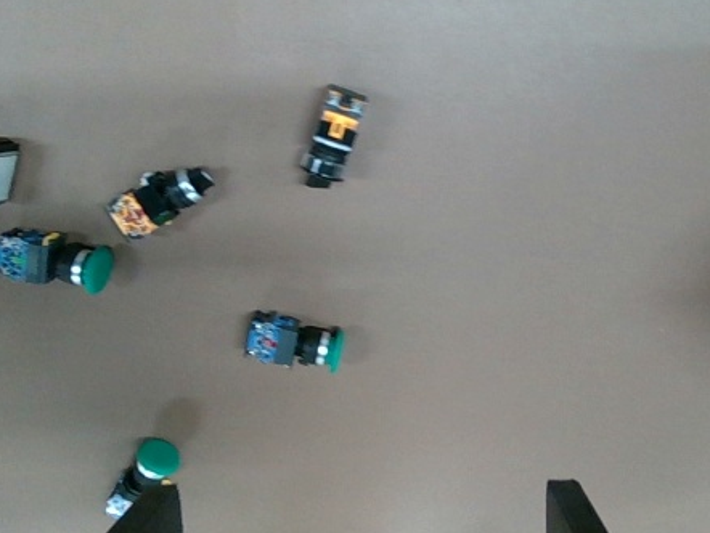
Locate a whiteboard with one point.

I don't see any whiteboard in this image.

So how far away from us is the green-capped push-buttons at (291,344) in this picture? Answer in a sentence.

The depth is 51.4 centimeters.

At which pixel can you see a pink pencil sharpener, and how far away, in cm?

There isn't a pink pencil sharpener in this view.

